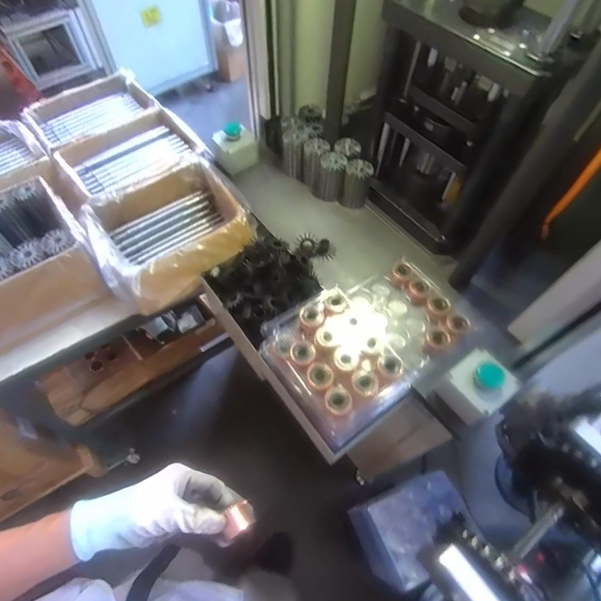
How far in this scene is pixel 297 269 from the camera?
0.686 m

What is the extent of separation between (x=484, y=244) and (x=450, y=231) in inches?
3.29

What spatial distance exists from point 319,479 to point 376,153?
117.4 centimetres

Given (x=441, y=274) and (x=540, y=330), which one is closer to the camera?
(x=540, y=330)

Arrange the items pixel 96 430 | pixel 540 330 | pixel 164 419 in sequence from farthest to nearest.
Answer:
pixel 164 419
pixel 96 430
pixel 540 330

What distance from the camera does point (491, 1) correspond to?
1.579 feet

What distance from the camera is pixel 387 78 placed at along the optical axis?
2.125 ft

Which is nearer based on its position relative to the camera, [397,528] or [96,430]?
[397,528]

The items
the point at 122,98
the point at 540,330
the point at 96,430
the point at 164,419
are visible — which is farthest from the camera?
the point at 164,419

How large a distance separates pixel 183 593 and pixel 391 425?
974mm

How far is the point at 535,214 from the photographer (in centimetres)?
68.5

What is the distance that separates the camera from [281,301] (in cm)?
65.8

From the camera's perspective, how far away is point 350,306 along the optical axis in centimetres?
65.0

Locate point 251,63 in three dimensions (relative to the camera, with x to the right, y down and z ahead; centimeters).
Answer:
(-9.8, -46.4, 74.2)

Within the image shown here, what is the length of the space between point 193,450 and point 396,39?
1395 millimetres

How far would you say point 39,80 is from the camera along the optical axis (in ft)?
6.222

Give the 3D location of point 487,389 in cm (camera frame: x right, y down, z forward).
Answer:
(26.1, 12.5, 52.2)

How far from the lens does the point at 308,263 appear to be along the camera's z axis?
693 mm

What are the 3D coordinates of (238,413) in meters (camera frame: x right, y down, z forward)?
(-0.249, 0.455, 1.454)

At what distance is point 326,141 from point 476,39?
330 millimetres

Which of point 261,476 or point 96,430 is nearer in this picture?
point 96,430

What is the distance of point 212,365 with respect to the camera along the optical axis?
139.9 cm

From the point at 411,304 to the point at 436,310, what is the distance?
4.2 centimetres
